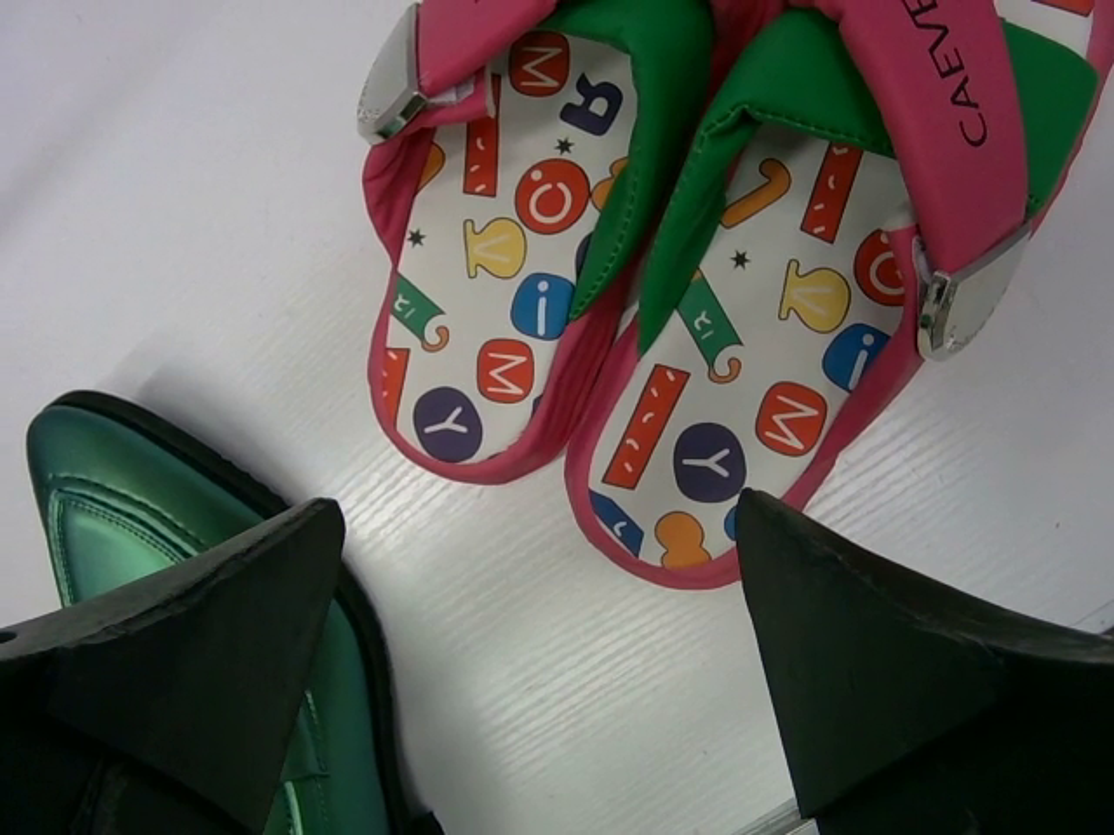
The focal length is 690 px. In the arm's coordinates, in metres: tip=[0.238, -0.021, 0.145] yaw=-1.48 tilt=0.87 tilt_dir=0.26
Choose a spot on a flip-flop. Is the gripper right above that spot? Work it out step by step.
Flip-flop: pixel (794, 305)
Where the gripper would land: (595, 475)
Gap right in the image ≈ 0.064 m
Gap up in the image ≈ 0.054 m
Image right, in the arm's axes = (cos(yaw), sin(yaw)) = (cos(-1.48), sin(-1.48)) = (0.091, -0.996)
Image up, in the arm's axes = (-sin(yaw), cos(yaw)) = (0.996, 0.091)
Move = gap right · image right + gap up · image up = 0.064 · (0.091, -0.996) + 0.054 · (0.996, 0.091) = (0.060, -0.059) m
Goal = tip + move = (0.238, -0.021) + (0.060, -0.059) = (0.298, -0.080) m
Length of the move = √(0.060² + (-0.059)²) = 0.084 m
Lined up (within 0.02 m)? 0.084 ≥ 0.02, so no
